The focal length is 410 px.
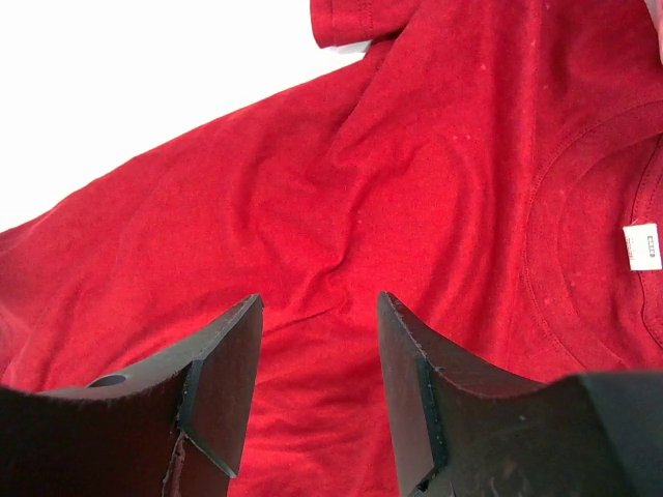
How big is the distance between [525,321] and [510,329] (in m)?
0.011

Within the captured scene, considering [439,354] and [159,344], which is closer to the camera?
[439,354]

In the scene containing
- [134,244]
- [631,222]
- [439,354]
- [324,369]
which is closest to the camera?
[439,354]

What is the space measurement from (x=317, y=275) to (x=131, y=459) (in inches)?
9.19

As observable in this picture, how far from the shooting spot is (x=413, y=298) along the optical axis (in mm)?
279

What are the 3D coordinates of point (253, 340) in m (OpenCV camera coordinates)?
(-0.026, 0.029, 0.132)

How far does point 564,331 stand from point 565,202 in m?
0.082

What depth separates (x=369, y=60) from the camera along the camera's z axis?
0.273 m

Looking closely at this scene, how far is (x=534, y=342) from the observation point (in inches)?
10.40

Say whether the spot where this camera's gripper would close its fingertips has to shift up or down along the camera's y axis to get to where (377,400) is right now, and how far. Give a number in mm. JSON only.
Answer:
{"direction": "down", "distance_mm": 84}

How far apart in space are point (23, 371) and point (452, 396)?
407 millimetres

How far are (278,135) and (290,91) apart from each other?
3.2cm

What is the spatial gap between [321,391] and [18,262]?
286 millimetres

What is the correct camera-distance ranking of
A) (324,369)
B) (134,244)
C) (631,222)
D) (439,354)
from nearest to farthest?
(439,354)
(631,222)
(324,369)
(134,244)

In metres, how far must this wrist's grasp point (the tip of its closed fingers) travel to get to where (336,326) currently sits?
0.146

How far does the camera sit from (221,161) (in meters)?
0.300

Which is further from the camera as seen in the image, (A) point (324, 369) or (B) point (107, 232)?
(B) point (107, 232)

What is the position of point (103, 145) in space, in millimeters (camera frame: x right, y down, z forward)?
(-193, -89, 340)

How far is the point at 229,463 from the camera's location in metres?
0.101

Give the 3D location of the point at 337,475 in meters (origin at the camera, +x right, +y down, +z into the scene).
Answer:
(0.003, 0.160, 0.291)

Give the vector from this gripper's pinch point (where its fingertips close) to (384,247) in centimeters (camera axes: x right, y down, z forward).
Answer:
(4.0, -2.2, 13.2)

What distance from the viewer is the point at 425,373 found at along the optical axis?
0.079m

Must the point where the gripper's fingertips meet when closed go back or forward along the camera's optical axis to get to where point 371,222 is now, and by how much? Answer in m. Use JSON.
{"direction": "forward", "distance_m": 0.133}

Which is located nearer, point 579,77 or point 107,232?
point 579,77

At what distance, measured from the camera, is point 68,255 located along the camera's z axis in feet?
1.112

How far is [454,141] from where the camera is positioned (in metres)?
0.268

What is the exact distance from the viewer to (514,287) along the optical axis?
0.263m
